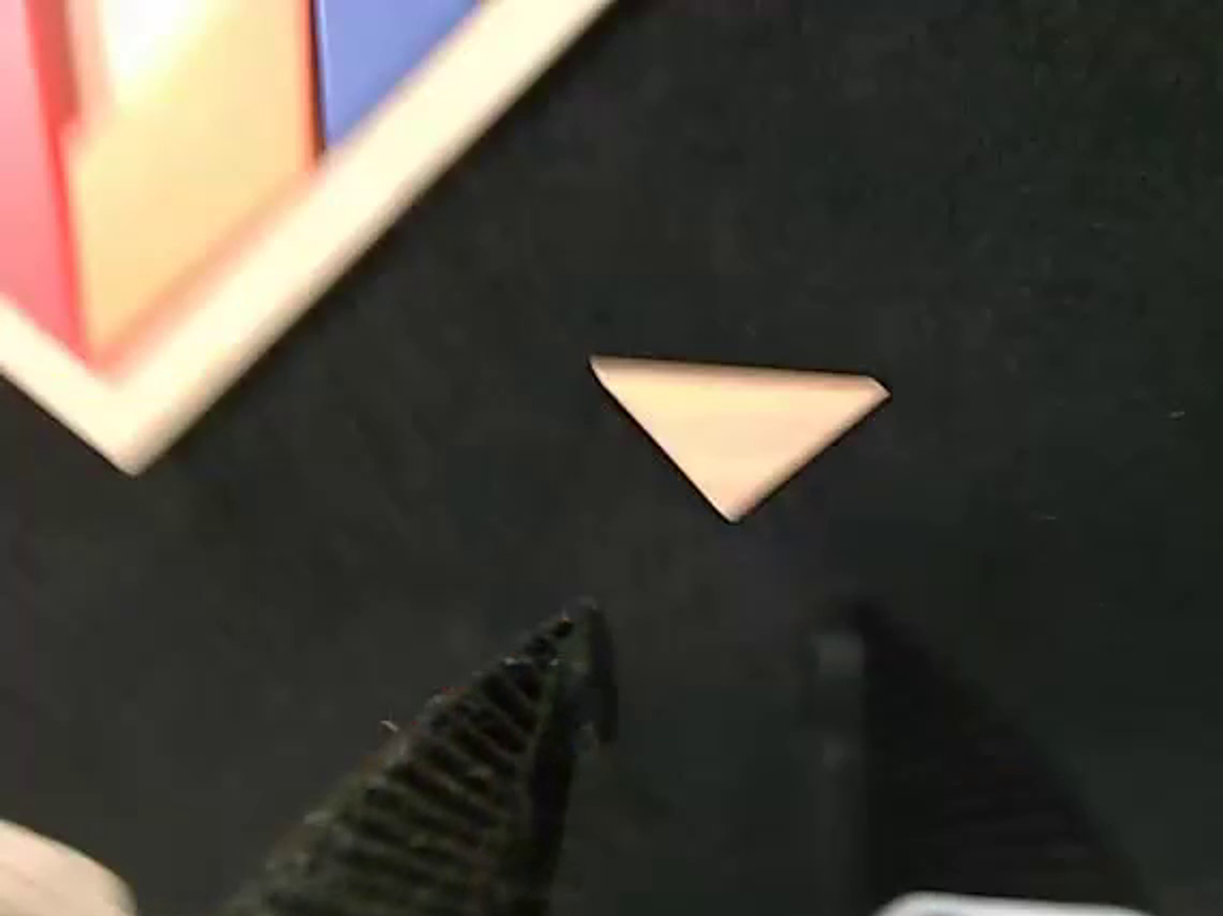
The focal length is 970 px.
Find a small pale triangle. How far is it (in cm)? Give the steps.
Location: (741, 425)
Edge pixels: (729, 520), (740, 368)
Span in pixels = √((740 − 729)² + (520 − 368)²) = 152 px
True span ≈ 2.9 cm
Distance from the camera = focal length × true span / span in pixels = 970 × 2.9 / 152 = 18.5 cm
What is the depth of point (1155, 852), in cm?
22.9
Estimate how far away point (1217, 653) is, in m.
0.208
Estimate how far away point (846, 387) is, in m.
0.173
